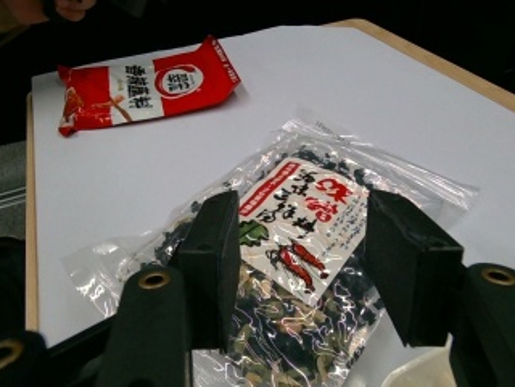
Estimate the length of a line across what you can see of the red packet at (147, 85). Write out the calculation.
Actual size ≈ 20.4 cm
Edge pixels: (65, 103), (232, 67)
Size in pixels = sqrt((232 - 65)^2 + (103 - 67)^2) = 171 px
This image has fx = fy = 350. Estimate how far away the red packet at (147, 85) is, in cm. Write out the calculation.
Distance = focal length * actual size / size in pixels = 350 * 20.4 / 171 = 41.8 cm
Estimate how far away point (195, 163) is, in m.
0.349
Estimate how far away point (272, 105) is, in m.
0.424
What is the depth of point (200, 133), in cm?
38.7
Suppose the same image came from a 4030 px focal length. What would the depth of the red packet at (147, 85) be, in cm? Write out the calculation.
Distance = focal length * actual size / size in pixels = 4030 * 20.4 / 171 = 480.8 cm
